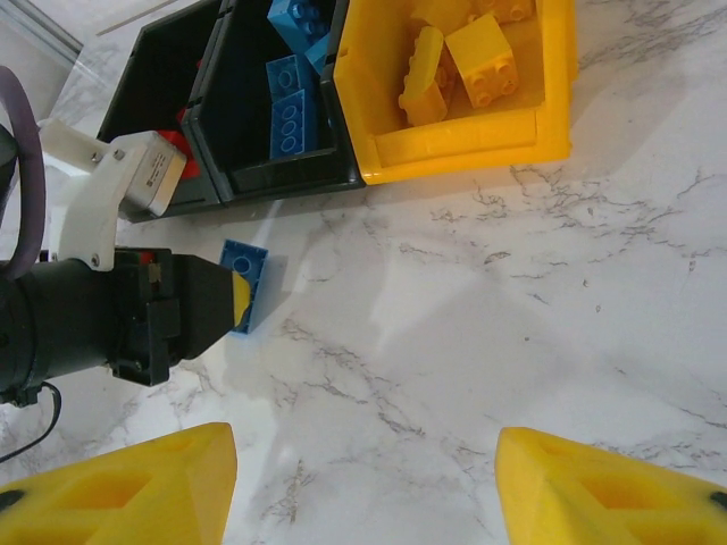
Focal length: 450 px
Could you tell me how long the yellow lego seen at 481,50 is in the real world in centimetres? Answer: 4.9 cm
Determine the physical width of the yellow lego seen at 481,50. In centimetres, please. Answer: 3.2 cm
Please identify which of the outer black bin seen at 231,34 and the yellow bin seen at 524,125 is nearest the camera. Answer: The yellow bin
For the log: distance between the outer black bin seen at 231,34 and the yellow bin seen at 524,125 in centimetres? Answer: 23.9 cm
